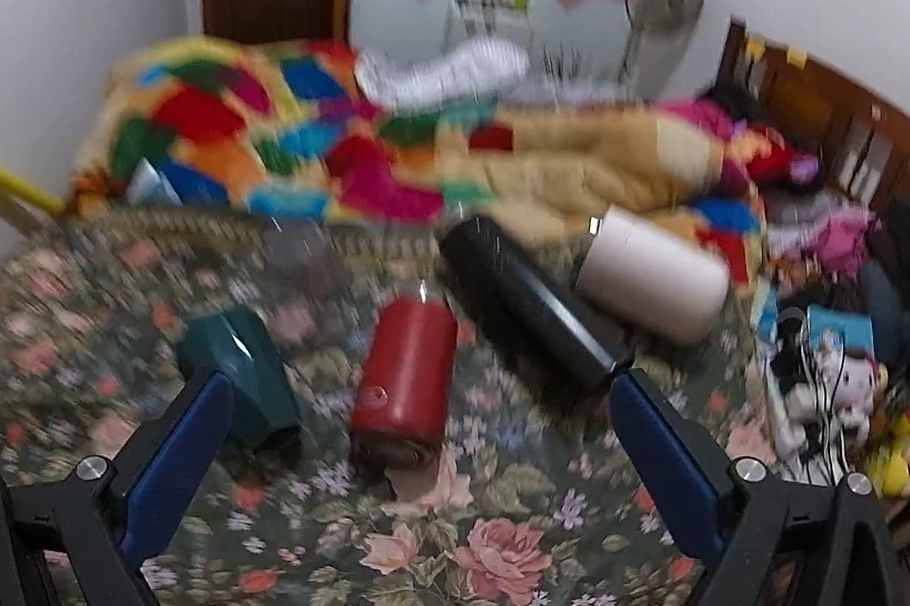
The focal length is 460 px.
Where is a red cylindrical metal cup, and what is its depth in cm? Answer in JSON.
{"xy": [403, 390], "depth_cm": 26.0}
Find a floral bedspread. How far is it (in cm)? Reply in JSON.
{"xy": [419, 566], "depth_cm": 22.0}
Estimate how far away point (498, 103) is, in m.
0.85
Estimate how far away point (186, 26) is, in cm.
230.7
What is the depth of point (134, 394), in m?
0.32
